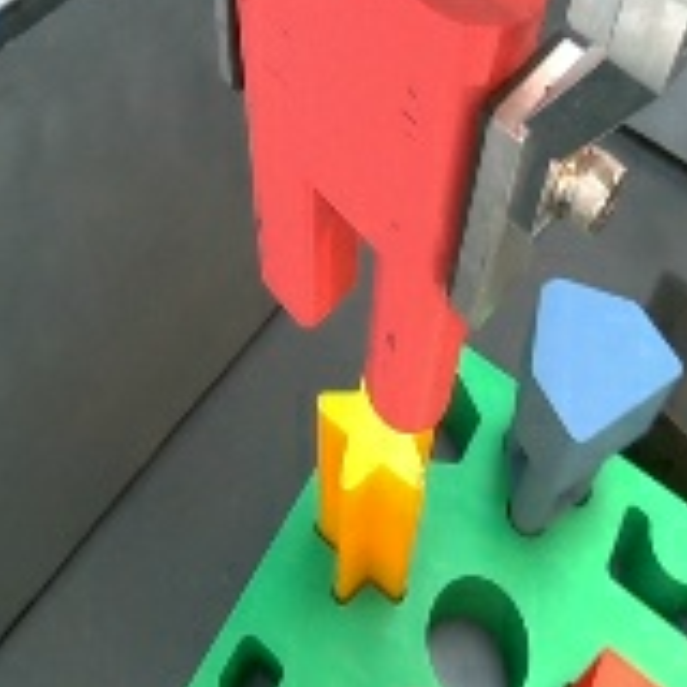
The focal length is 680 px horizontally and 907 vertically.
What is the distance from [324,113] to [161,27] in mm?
336

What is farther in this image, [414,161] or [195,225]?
[195,225]

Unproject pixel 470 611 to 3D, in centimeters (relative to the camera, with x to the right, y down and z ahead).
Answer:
(7.3, 11.6, 39.8)

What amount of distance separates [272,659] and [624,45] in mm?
316

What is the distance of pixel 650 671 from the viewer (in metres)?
0.35

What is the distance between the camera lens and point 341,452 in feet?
1.01

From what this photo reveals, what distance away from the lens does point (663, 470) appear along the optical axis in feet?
1.41

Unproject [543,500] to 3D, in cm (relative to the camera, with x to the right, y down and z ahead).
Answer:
(10.2, 6.0, 35.3)

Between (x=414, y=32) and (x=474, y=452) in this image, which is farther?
(x=474, y=452)

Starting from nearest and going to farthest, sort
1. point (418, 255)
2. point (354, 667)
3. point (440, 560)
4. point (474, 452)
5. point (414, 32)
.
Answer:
point (414, 32) < point (418, 255) < point (354, 667) < point (440, 560) < point (474, 452)

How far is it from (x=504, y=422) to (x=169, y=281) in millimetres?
225

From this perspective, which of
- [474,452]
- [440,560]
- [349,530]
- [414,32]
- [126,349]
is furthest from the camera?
[126,349]

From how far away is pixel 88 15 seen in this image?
40.4 cm

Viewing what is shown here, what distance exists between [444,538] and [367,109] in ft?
0.91

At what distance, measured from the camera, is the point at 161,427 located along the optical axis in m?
0.45

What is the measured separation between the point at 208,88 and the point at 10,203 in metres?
0.14

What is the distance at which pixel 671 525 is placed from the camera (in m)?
0.39

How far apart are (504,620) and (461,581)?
3.1cm

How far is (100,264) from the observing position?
0.42 m

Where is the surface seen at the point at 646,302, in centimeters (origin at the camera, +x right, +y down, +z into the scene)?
(22.9, -2.4, 51.5)

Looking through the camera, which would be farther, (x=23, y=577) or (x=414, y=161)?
(x=23, y=577)

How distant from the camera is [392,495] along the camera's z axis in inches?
11.67

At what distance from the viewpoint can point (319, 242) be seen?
180 mm
